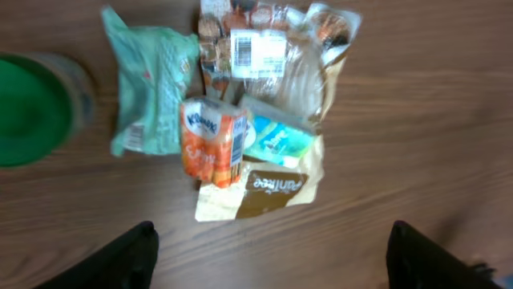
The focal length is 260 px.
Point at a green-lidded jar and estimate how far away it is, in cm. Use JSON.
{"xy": [46, 103], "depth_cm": 15.2}
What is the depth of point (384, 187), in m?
0.365
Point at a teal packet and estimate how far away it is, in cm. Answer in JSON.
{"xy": [157, 53], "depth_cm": 19.8}
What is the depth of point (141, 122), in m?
0.225
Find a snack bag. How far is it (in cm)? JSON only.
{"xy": [212, 120], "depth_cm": 20.4}
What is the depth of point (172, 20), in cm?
22.8
